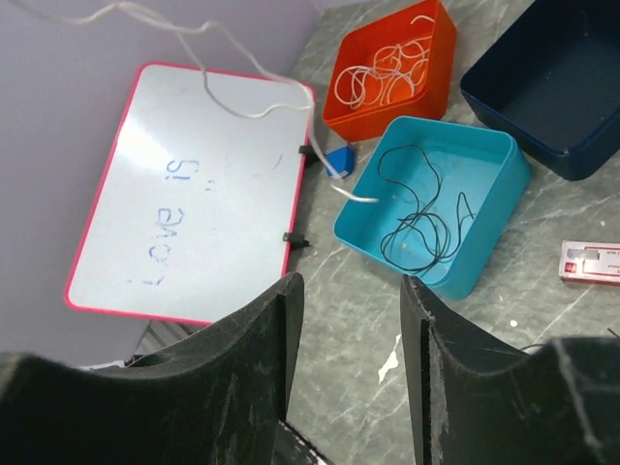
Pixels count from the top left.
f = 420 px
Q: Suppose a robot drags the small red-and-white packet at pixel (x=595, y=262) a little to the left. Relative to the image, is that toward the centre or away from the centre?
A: toward the centre
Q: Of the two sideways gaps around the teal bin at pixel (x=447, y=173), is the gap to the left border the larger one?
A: yes
